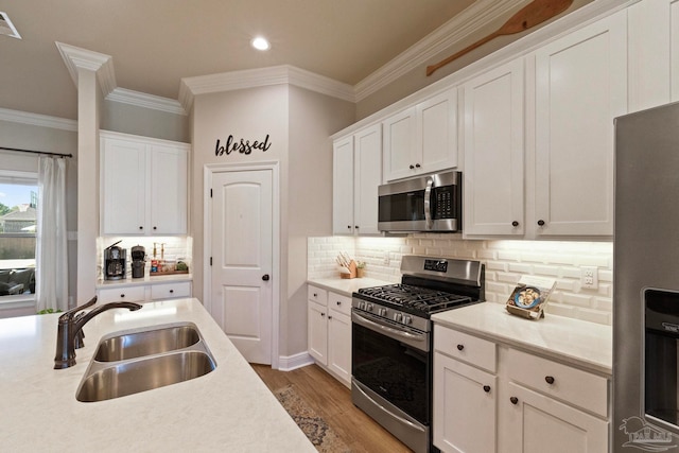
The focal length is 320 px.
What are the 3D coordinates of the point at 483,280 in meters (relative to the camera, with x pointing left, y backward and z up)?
(-1.01, -2.23, -0.38)

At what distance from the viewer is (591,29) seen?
149 cm

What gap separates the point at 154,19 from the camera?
8.05ft

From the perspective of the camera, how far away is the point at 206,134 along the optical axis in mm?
3414

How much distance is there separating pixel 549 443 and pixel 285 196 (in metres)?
2.66

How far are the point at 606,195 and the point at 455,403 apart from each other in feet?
4.27

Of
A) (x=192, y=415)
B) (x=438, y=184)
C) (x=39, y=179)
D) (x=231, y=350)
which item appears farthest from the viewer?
(x=39, y=179)

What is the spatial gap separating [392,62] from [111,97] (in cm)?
316

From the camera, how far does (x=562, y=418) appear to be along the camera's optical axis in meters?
1.33

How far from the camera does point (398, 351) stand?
2.08m

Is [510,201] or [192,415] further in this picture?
[510,201]

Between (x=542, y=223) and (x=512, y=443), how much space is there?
1087 millimetres

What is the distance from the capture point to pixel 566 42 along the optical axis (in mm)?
1582

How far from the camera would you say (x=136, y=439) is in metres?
0.78

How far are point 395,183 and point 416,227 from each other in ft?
1.41

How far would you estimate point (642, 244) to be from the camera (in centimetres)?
92

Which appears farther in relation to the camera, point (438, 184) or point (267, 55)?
point (267, 55)

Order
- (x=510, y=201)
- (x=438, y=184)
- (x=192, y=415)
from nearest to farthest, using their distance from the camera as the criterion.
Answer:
(x=192, y=415) → (x=510, y=201) → (x=438, y=184)

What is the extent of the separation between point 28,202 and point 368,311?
486 centimetres

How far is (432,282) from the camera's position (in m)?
2.54

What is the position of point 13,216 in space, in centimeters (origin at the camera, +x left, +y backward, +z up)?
(428, -416, 13)

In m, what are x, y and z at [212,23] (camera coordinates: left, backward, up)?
(1.00, -2.49, 1.59)

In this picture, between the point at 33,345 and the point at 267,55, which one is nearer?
the point at 33,345
